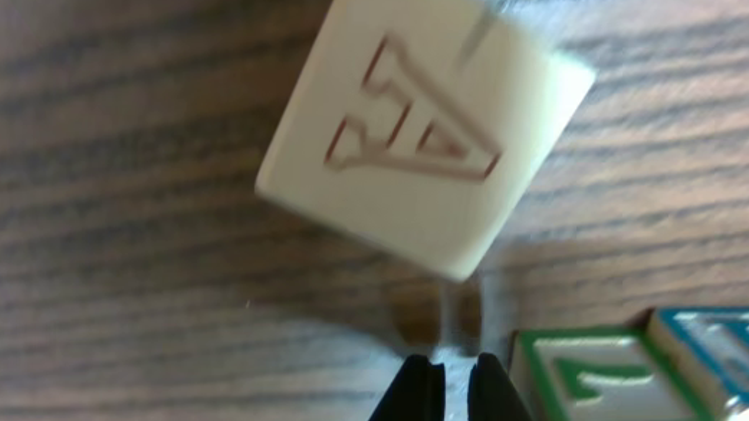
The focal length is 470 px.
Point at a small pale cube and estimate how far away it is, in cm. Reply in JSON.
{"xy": [436, 99], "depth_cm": 5.2}
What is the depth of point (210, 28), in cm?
7.4
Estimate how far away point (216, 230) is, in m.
0.087
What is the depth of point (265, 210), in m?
0.086
